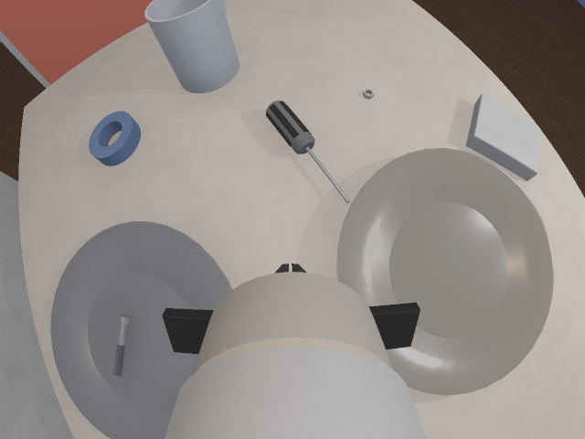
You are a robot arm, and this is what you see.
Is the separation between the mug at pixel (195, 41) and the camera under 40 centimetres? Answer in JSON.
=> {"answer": true}
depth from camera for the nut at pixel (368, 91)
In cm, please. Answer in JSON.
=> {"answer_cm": 28.0}
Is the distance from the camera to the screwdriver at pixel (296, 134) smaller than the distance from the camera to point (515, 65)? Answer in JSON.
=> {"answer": true}
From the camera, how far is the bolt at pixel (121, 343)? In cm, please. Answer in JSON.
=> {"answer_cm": 21.1}
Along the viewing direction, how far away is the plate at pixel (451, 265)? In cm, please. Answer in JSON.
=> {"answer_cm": 22.2}
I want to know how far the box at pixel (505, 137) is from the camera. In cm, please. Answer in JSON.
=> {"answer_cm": 23.6}
